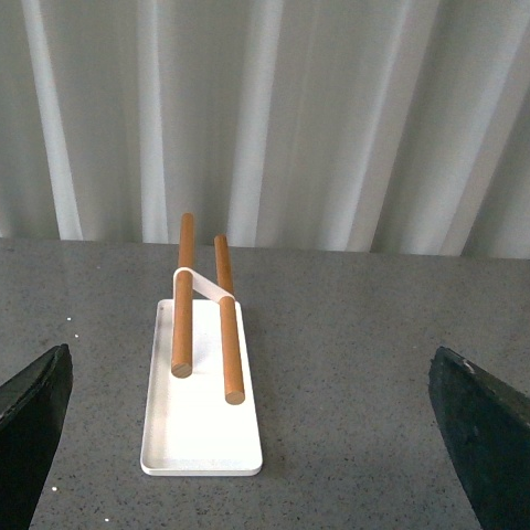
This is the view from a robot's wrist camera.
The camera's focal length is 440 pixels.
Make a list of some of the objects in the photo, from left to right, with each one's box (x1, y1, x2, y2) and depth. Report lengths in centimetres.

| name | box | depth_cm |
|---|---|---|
| white rectangular tray | [140, 299, 262, 476] | 41.4 |
| brown wooden stick | [171, 213, 194, 378] | 31.1 |
| white strap | [173, 267, 235, 303] | 40.9 |
| brown wooden stick | [214, 234, 245, 405] | 31.1 |

